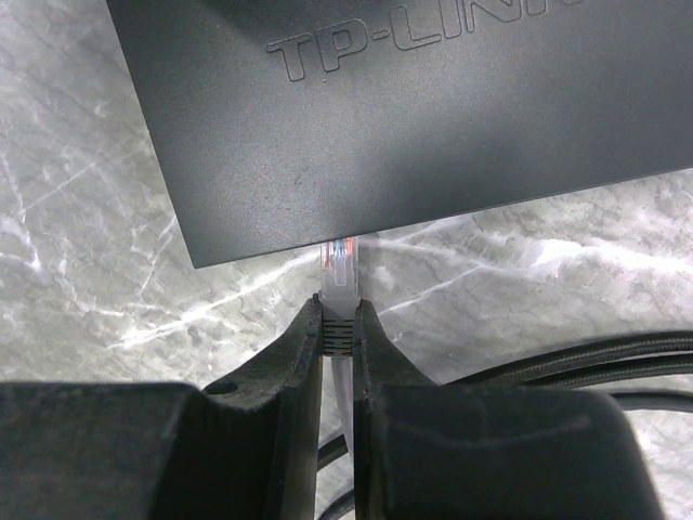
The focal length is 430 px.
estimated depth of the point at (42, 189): 159 millimeters
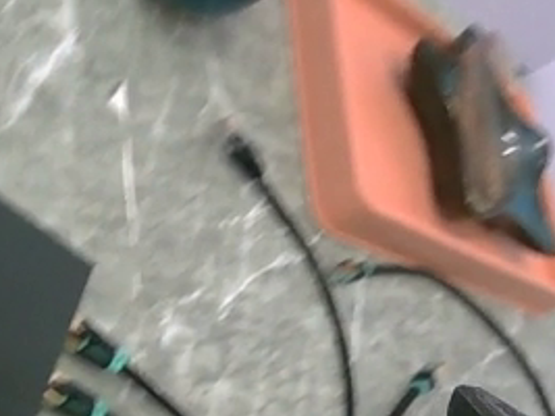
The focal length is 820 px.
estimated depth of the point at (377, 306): 569 millimeters
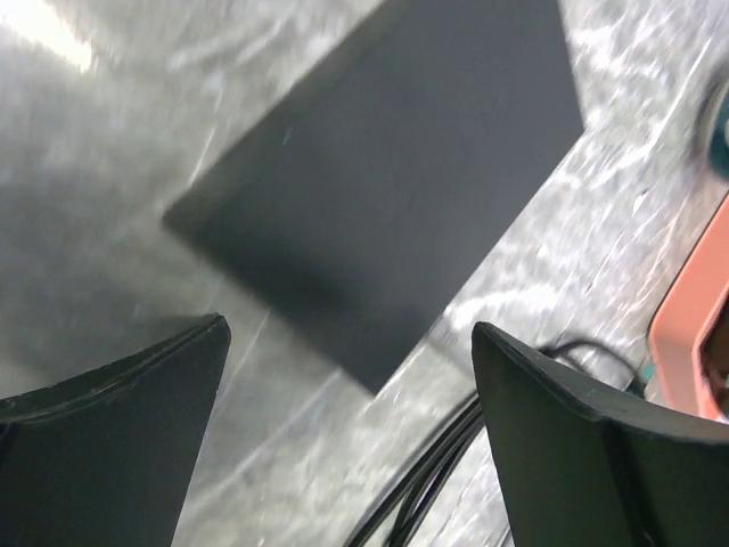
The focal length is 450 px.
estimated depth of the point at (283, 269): 158 millimeters
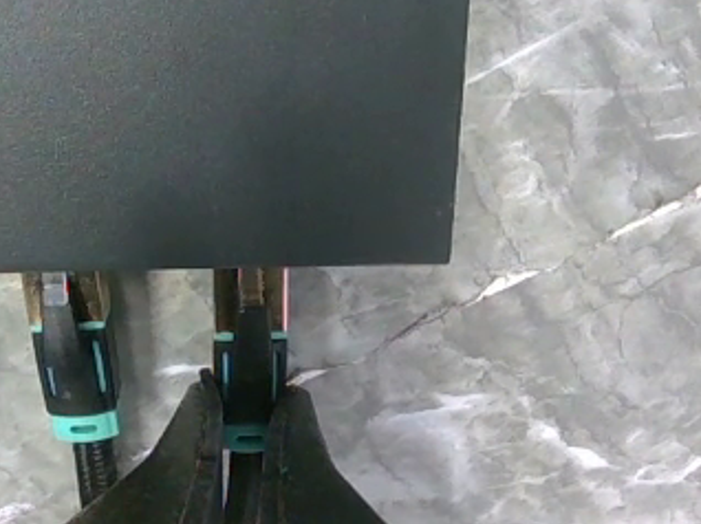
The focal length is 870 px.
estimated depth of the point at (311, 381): 156 millimeters
